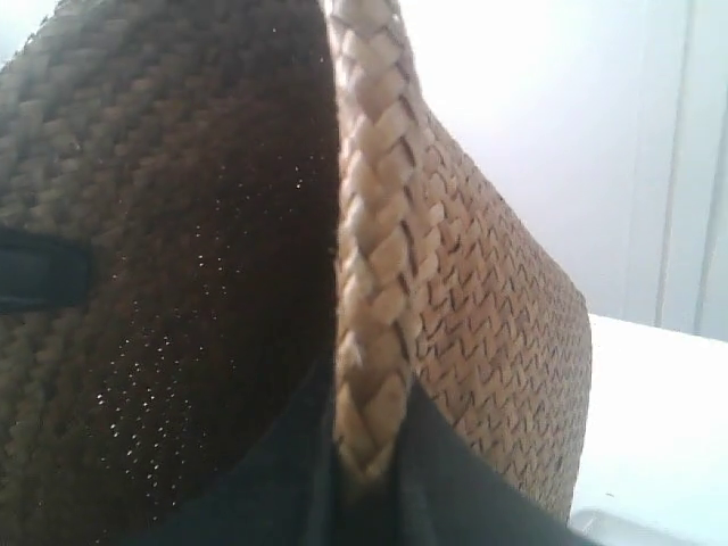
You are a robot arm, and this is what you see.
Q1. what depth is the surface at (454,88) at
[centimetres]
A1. about 79.7 centimetres

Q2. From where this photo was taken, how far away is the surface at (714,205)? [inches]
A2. about 26.3 inches

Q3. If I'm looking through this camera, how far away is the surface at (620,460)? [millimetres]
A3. about 506 millimetres

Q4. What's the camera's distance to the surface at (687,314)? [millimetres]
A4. about 731 millimetres

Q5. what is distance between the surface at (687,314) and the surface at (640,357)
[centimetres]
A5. about 16.5 centimetres

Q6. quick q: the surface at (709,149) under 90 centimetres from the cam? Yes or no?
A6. yes

